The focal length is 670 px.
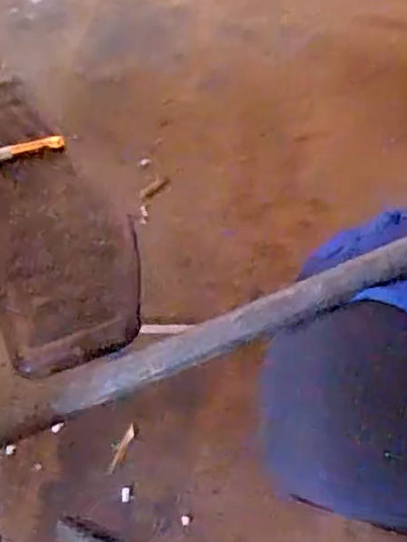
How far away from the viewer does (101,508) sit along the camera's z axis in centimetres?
58.7

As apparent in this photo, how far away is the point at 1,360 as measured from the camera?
0.378m

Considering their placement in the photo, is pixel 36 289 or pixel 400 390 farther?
pixel 36 289

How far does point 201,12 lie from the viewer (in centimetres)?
83.3

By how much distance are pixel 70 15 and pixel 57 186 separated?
0.484 meters

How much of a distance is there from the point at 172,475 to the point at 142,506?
3.9 cm

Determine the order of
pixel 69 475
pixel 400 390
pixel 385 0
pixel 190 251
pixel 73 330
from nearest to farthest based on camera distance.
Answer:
1. pixel 400 390
2. pixel 73 330
3. pixel 69 475
4. pixel 190 251
5. pixel 385 0

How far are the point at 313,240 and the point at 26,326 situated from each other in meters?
0.416

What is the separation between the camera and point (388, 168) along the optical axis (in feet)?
2.477

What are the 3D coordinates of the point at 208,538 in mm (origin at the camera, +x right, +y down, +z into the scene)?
(5, 242, 574)

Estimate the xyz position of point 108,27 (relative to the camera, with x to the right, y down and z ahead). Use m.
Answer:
(-0.109, -0.275, 0.811)

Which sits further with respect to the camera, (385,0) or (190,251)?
(385,0)

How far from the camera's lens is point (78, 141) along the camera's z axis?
2.492 ft

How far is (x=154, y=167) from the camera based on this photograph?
2.487 ft

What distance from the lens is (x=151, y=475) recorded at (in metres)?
0.597

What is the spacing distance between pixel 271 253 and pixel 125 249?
1.105ft

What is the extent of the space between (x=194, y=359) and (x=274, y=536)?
294 mm

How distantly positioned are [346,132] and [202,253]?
0.218m

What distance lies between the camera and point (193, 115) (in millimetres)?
778

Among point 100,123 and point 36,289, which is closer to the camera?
point 36,289

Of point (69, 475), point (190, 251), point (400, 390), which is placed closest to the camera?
point (400, 390)

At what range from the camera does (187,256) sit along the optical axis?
0.716 metres

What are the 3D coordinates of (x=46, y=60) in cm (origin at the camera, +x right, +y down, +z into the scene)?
(-18.0, -23.6, 80.2)
